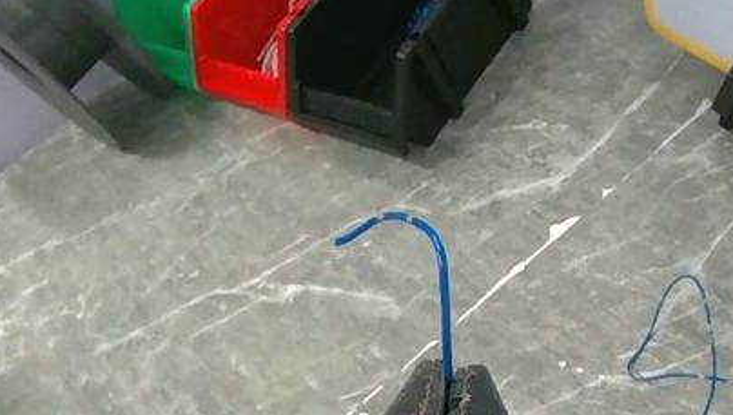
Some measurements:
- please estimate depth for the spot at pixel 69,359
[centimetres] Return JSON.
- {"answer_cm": 61.6}
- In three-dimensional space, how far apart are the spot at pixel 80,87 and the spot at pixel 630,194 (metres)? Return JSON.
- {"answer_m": 0.585}
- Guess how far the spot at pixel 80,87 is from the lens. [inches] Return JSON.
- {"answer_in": 33.0}
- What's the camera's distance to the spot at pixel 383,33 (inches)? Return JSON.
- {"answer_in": 25.4}
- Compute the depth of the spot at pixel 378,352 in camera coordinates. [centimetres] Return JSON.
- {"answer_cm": 48.3}
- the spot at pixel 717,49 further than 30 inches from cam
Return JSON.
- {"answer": false}
